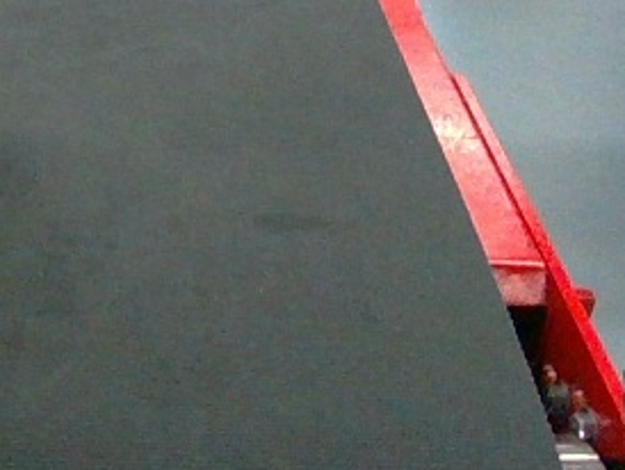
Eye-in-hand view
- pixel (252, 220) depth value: 49.7cm
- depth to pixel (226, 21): 72.3cm
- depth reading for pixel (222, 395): 39.4cm
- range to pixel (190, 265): 46.0cm
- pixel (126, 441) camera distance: 37.1cm
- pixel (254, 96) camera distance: 61.8cm
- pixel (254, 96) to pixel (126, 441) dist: 30.7cm
